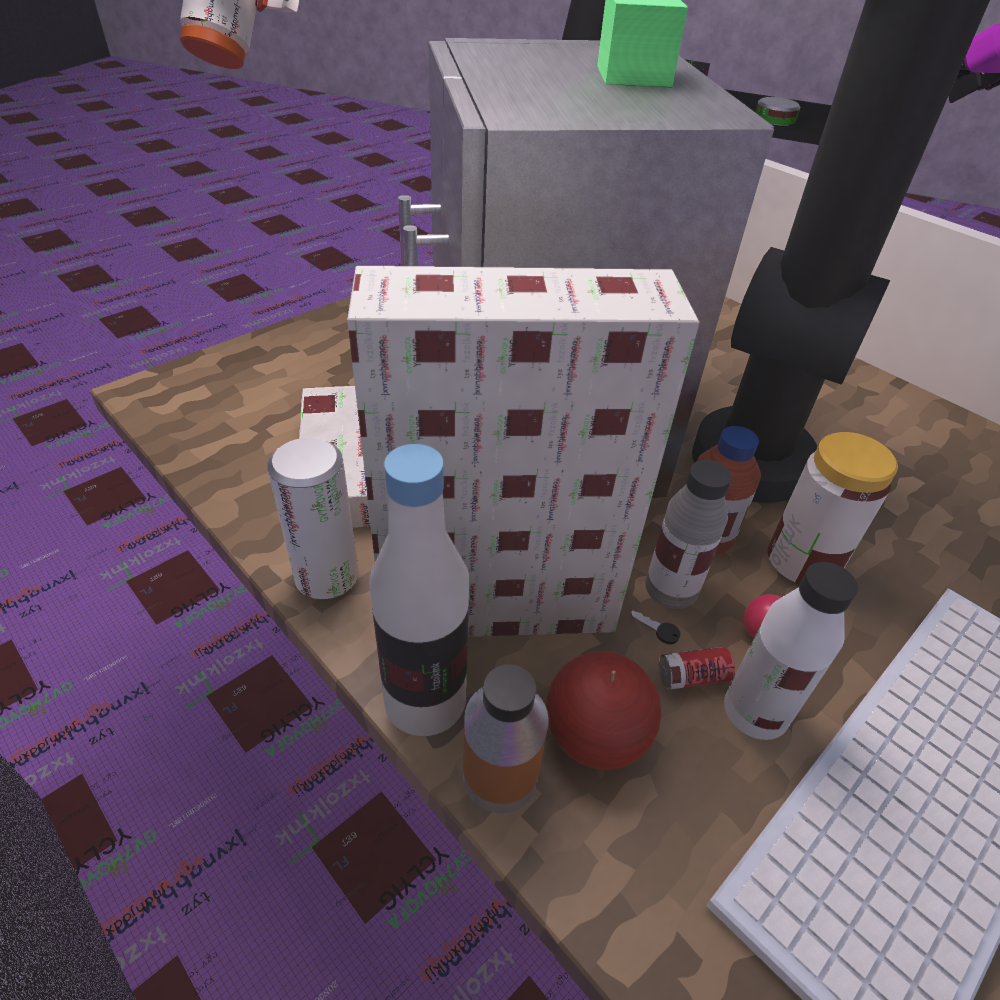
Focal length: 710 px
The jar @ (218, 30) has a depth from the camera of 76 cm.
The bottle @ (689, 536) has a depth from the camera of 54 cm.
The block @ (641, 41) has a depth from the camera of 50 cm.
